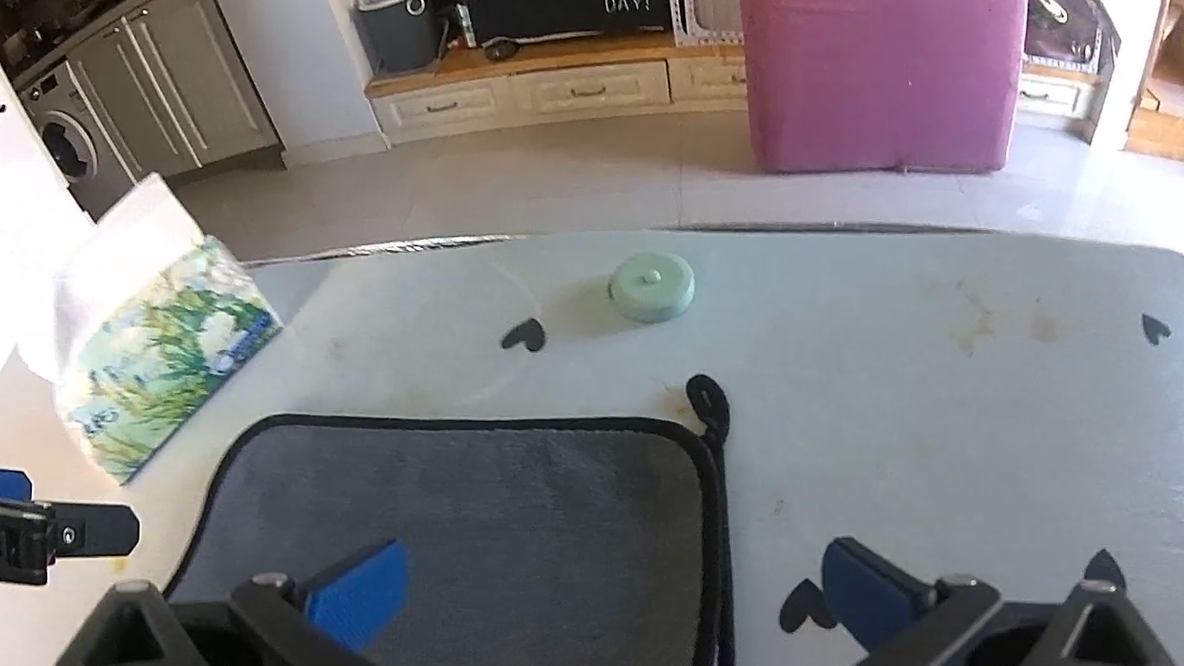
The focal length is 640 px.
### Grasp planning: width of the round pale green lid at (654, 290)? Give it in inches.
2.1 in

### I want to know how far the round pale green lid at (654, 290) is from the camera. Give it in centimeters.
37.4 cm

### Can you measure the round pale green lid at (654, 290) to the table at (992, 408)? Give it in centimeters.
20.6 cm

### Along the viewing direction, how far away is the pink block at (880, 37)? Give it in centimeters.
131.0 cm

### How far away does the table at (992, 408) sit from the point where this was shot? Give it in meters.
0.307 m

